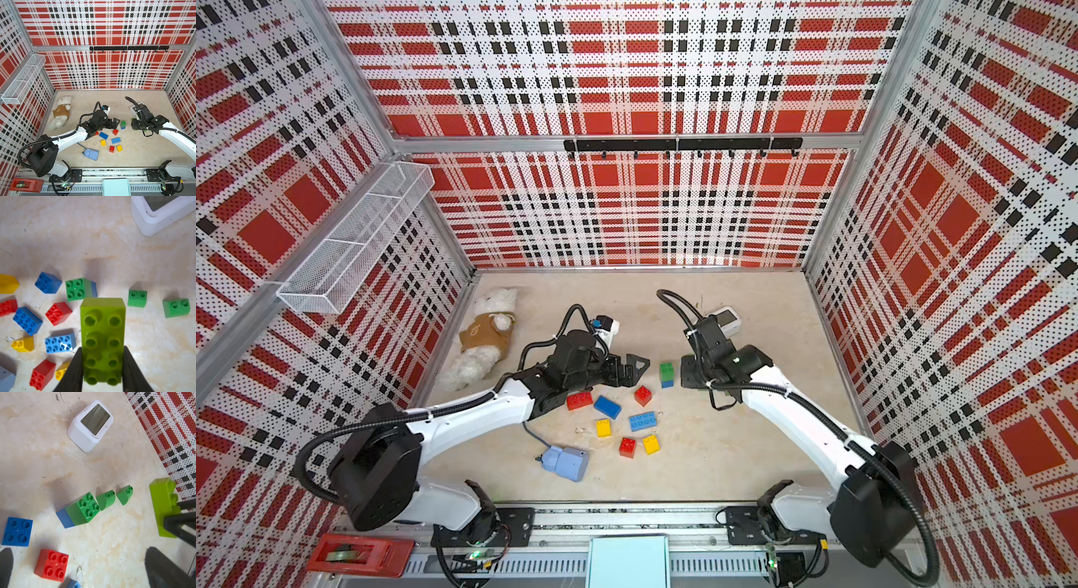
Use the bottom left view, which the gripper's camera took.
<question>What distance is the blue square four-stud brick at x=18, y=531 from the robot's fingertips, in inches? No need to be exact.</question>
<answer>4 in.</answer>
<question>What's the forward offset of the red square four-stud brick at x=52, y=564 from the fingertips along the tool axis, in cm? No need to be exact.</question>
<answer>5 cm.</answer>
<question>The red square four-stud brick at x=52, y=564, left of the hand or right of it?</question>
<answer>Left.</answer>
